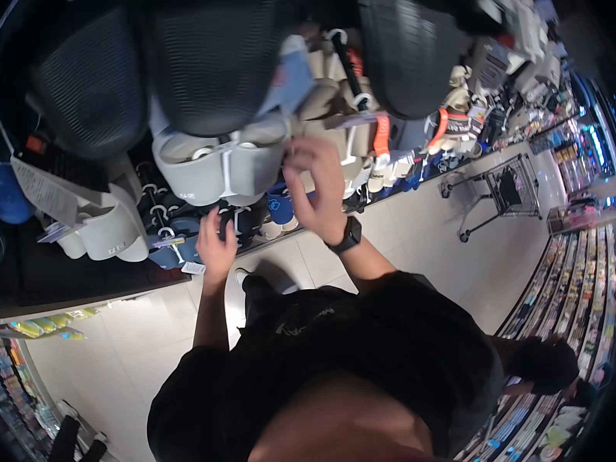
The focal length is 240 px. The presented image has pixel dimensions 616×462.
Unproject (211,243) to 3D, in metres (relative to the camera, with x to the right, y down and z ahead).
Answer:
(-0.184, 0.025, 0.428)

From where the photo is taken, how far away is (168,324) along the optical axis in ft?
4.10

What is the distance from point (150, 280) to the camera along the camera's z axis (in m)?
0.74

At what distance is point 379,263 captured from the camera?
1.307 ft

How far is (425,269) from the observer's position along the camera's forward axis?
1.96 m

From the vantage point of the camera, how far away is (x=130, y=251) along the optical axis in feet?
1.33

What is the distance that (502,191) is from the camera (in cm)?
142.8

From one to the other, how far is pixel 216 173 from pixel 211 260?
0.606 feet

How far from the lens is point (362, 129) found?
42.5 centimetres

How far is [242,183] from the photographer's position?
0.37 metres

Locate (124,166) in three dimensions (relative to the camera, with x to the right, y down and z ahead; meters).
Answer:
(-0.310, -0.108, 0.301)

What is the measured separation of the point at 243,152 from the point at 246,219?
405mm

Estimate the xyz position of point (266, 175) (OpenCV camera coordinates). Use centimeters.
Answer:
(-6.7, -8.9, 37.2)

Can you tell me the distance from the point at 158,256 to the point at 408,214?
1788 millimetres

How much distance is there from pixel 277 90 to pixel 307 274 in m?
1.45

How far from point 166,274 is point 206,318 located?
0.70 m

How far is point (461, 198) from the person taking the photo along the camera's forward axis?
1.90m

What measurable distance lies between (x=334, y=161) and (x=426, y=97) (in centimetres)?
15.6
